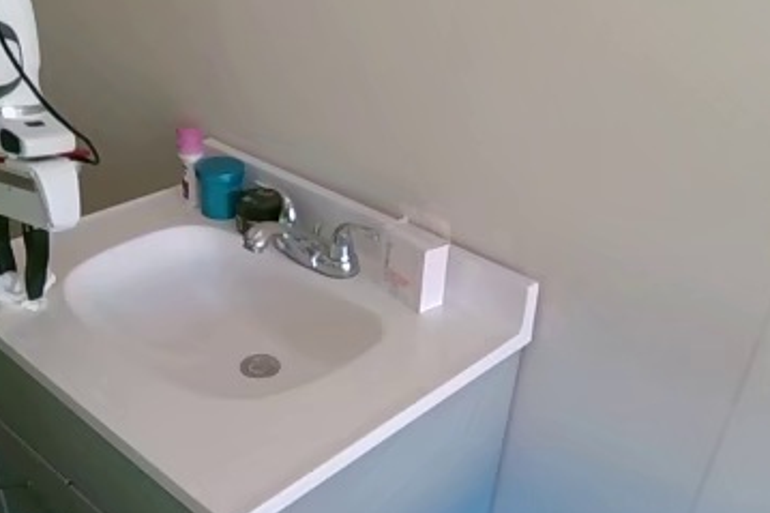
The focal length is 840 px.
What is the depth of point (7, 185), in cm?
93.0
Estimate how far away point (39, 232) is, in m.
0.950
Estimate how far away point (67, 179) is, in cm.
90.4
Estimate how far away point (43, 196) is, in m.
0.888
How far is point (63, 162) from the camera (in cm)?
90.3
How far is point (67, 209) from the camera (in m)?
0.910
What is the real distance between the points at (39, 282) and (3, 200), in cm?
10.0
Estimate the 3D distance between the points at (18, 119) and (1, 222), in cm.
14.6
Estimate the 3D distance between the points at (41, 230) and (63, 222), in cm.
5.4
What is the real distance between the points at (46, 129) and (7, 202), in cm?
10.0
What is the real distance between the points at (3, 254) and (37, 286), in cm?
6.7
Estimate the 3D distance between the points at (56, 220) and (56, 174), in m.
0.047
